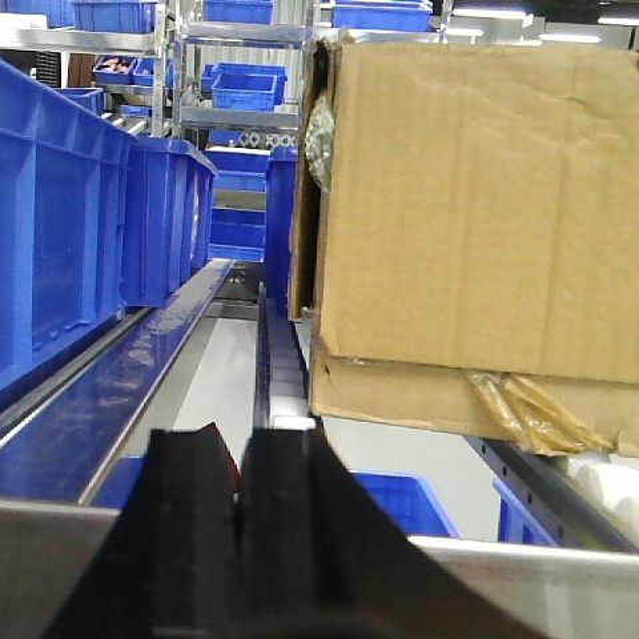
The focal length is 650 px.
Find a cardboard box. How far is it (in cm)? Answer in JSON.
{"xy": [474, 226], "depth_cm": 31.6}
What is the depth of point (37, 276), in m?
0.390
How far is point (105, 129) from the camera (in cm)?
51.6
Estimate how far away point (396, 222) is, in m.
0.322
